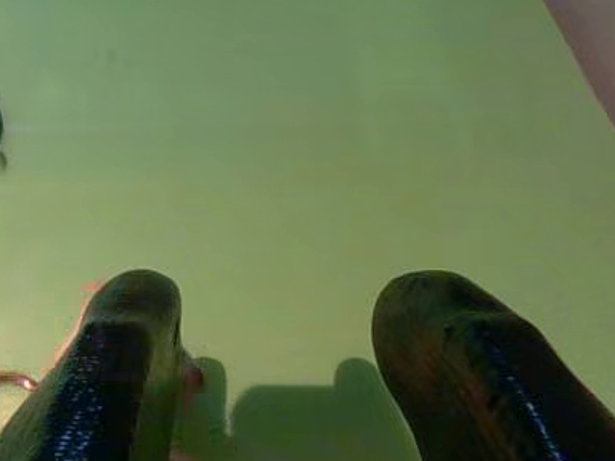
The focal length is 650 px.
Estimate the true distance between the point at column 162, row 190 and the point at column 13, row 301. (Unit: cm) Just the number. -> 5.5
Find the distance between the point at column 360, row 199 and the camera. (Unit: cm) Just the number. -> 20.9
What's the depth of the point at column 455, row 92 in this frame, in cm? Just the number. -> 24.8
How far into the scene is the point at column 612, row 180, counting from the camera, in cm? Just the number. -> 24.3
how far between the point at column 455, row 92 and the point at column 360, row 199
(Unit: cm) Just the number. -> 6.9
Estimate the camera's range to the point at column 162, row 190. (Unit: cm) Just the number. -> 19.4
